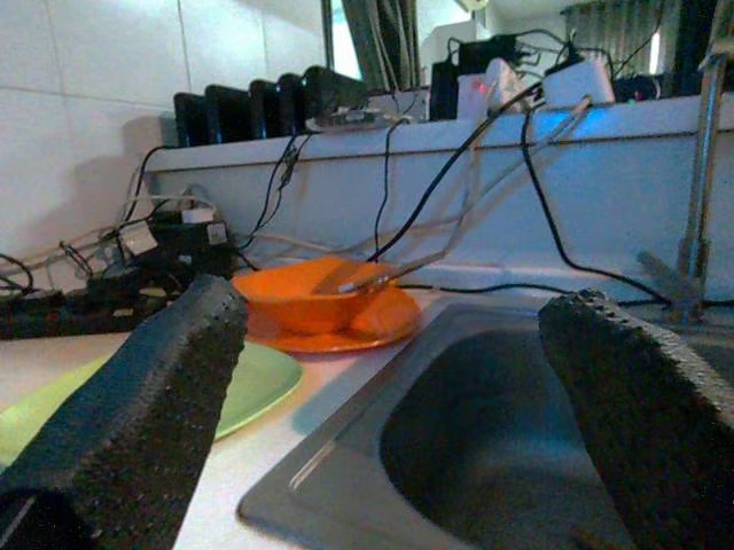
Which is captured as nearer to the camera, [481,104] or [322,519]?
[322,519]

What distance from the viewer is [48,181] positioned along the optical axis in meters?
0.744

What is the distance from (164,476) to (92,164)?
88.9 cm

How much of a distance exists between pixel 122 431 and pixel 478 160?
584 millimetres

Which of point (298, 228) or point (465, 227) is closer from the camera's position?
point (465, 227)

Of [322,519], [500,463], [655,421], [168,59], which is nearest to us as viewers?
[655,421]

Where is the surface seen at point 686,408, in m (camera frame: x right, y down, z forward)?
(0.045, 0.020, 0.063)

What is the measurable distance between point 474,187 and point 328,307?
0.264m

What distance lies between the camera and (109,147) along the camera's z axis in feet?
2.714

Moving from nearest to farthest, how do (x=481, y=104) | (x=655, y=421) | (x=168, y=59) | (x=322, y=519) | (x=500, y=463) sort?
1. (x=655, y=421)
2. (x=322, y=519)
3. (x=500, y=463)
4. (x=481, y=104)
5. (x=168, y=59)

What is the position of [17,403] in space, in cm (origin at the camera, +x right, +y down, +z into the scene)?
(-28.1, 11.2, 36.9)

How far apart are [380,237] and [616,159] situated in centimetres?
31.8

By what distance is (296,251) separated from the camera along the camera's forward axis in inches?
30.12

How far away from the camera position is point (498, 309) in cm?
55.9

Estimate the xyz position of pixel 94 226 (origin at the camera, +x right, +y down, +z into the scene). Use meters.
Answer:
(-0.479, -0.071, 0.810)

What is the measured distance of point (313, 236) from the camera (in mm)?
744

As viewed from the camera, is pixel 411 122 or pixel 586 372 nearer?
pixel 586 372

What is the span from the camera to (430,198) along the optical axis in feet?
2.072

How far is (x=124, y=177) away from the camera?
85.5cm

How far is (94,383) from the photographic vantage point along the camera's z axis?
0.062m

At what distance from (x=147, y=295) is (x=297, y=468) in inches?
16.61

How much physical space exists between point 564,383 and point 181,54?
3.494 feet

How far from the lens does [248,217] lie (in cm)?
80.9
